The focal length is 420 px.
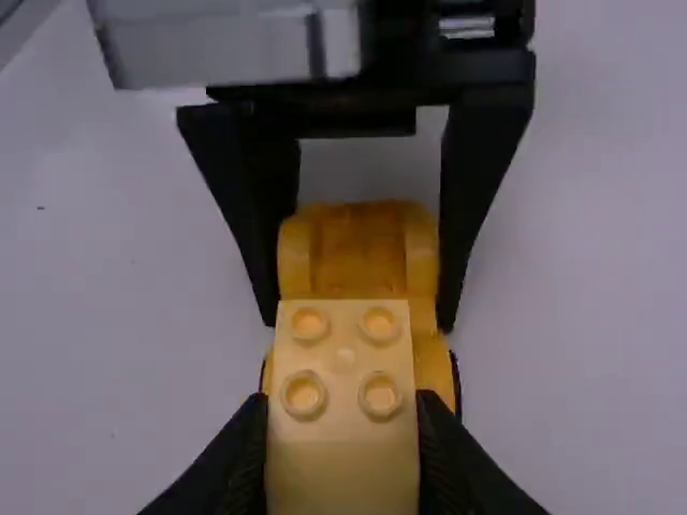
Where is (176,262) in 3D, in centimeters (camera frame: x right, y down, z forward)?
(-7.6, 0.0, 18.9)

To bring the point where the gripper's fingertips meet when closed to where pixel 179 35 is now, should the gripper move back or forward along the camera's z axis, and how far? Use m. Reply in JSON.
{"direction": "back", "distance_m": 0.031}

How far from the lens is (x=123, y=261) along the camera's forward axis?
192 millimetres

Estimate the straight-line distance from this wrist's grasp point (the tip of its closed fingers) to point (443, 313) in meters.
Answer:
0.06

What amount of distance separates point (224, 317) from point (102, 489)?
72 mm

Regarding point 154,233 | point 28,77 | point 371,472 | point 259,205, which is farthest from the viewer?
point 28,77

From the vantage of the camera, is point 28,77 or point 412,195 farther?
point 28,77

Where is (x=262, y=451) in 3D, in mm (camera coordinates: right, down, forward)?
(-16, 36, 79)

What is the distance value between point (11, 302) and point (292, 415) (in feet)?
0.56

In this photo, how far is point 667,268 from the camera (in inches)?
6.45

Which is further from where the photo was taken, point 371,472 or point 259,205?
point 259,205

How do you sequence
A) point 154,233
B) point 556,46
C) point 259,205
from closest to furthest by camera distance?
point 259,205 < point 154,233 < point 556,46

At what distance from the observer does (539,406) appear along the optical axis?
144mm

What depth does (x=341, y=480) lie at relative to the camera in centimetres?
8.6

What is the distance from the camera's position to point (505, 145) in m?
0.11

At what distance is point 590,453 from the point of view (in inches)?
5.31

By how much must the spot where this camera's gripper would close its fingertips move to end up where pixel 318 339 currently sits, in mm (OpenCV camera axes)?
(-7, -17, 3)

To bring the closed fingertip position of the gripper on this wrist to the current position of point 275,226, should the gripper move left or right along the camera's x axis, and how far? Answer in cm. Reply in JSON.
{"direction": "left", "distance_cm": 2.5}

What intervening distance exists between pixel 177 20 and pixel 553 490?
157mm

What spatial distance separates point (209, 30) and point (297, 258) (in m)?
0.09

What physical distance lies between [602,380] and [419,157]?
0.12 metres

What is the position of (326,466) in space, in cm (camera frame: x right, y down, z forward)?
(-0.4, 4.2, 8.6)

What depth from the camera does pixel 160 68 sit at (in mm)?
67

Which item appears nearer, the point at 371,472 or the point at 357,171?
the point at 371,472

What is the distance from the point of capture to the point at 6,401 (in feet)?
0.54

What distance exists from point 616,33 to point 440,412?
0.26 metres

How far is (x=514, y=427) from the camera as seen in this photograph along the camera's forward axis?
141 mm
